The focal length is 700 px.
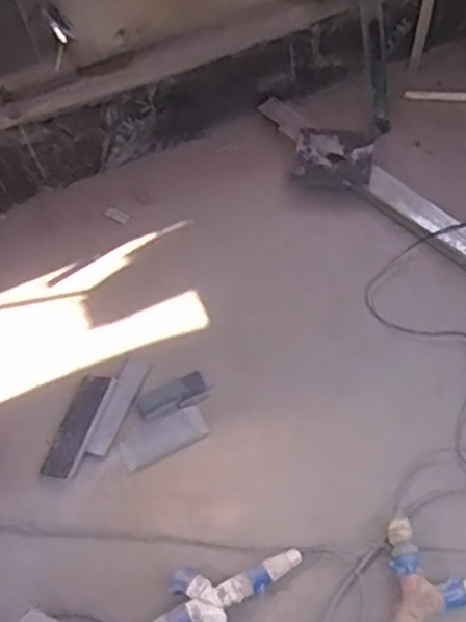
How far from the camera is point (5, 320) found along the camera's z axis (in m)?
1.955

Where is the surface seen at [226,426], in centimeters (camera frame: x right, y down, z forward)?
(-1.3, 28.2, 168.8)

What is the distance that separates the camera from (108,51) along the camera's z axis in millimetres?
2009

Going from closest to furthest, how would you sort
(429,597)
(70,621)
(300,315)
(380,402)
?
(429,597) < (70,621) < (380,402) < (300,315)

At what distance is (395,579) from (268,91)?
1491mm

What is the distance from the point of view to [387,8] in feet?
7.081

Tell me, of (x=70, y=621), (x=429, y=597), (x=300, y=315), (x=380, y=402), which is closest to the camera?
(x=429, y=597)

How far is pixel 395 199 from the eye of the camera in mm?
1957

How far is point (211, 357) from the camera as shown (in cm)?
179.3

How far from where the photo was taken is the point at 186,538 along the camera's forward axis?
5.053ft

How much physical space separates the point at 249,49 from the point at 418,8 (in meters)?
0.567

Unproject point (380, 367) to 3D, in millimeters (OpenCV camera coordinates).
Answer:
(374, 143, 1733)

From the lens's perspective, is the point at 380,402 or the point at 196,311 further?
the point at 196,311

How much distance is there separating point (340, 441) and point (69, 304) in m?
0.844

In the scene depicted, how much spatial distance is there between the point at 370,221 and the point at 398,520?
2.841 feet

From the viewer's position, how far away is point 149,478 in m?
1.631

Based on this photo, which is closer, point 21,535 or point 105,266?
point 21,535

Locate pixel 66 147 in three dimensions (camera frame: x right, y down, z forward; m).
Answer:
(-0.457, -0.449, 2.084)

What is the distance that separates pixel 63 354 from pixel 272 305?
55.9 cm

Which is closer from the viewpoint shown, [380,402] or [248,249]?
[380,402]

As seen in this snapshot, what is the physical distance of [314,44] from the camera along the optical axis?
213.1 centimetres

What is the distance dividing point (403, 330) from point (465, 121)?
0.738 metres

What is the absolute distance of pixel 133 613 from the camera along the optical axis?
58.28 inches
